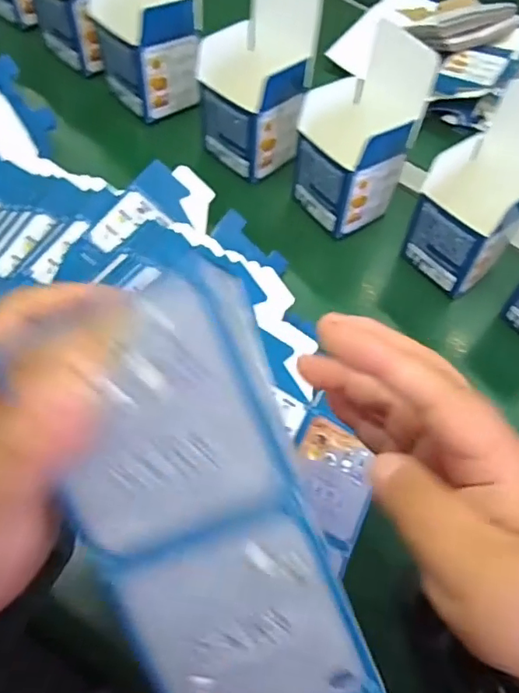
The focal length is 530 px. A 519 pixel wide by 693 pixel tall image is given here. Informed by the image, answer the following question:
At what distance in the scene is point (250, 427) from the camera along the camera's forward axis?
18.3 centimetres

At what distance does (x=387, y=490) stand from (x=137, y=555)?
98mm

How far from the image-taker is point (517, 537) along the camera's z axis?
7.18 inches

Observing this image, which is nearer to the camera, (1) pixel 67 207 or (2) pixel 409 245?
(1) pixel 67 207

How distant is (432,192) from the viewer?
49.7cm

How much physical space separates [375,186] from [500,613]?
45.6 centimetres

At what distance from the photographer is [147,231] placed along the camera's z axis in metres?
0.473

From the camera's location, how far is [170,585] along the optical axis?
19.6 centimetres

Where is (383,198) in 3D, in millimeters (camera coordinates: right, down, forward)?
(138, -162, 574)

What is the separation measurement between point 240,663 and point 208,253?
333 mm

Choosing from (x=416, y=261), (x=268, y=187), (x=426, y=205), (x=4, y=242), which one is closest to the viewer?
(x=4, y=242)

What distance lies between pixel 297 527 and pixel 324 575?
0.069ft

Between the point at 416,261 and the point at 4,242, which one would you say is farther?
the point at 416,261

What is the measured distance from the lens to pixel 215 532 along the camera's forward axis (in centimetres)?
18.8

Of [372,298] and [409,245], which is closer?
[409,245]

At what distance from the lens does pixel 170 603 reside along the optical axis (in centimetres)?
19.7

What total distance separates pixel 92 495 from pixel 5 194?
1.191 feet

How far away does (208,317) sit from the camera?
18.2cm

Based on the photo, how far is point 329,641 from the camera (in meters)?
0.187

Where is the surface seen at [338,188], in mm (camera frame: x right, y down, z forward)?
(82, -160, 535)

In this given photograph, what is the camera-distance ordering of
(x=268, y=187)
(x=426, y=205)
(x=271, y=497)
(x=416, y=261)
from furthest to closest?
1. (x=268, y=187)
2. (x=416, y=261)
3. (x=426, y=205)
4. (x=271, y=497)

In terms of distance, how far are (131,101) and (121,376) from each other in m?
0.569

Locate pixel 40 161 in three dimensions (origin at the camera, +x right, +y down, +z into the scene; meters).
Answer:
(-0.188, -0.160, 0.490)
